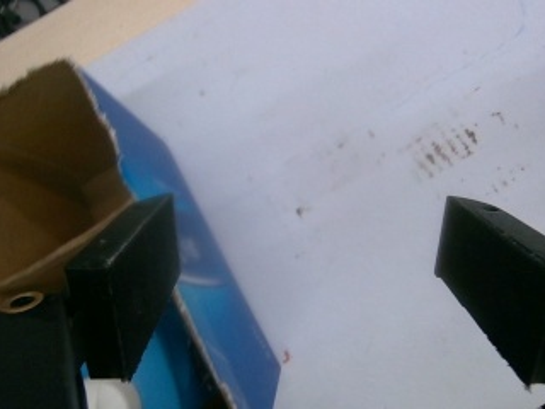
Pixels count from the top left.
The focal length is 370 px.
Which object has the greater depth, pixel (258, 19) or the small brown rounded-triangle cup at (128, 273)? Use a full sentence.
No small brown rounded-triangle cup in view, so I can't say.
Find a blue box. Give the pixel, then the depth in cm.
(222, 299), 28.0cm
